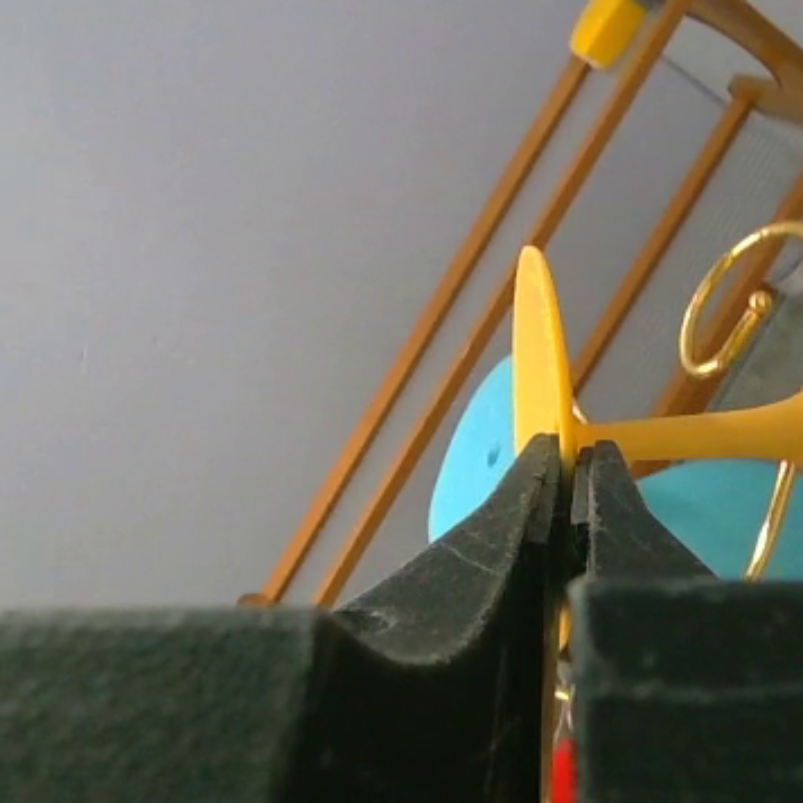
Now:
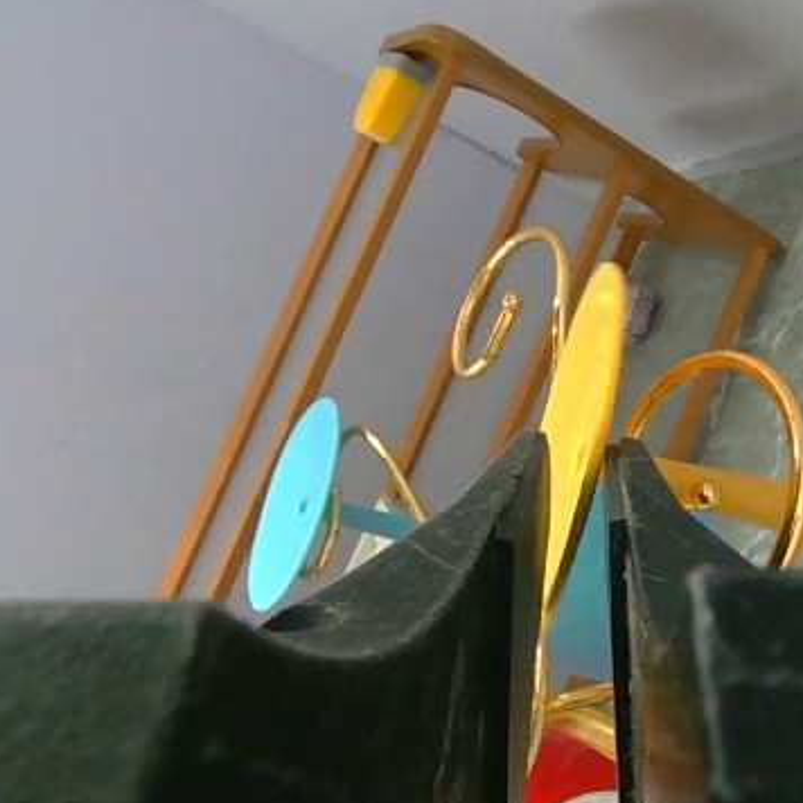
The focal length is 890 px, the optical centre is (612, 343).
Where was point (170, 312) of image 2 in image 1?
[363, 207]
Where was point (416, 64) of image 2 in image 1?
out of view
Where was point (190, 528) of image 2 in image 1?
[363, 427]
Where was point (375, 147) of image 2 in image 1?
[588, 71]
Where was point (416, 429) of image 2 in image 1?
[583, 362]
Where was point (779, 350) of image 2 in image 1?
out of view
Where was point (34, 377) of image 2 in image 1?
[236, 255]
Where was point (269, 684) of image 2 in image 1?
on the gripper
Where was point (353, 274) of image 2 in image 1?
[552, 204]
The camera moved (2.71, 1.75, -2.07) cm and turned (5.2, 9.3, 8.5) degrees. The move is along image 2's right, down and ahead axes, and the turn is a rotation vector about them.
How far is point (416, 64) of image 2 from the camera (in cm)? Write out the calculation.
Same point in image 1: out of view, so can't triangulate
Estimated depth ≈ 52.6 cm
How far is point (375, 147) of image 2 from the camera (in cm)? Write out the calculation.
Same point in image 1: (588, 71)
Lens distortion: small
With the camera's turn undone = (588, 71) rotated by (-5.2, -9.3, -8.5) degrees = (410, 169)
Shift in x = 410 - 375 = 35 px
Pixels from centre = 410 - 612 = -202 px
Depth = (focal length * move right - pixels from centre * move ahead) / shift = (890 * 2.71 - (-202) * (-2.07)) / 35 = (2411.9 - 418.14) / 35 = 1993.76 / 35 = 57.0 cm
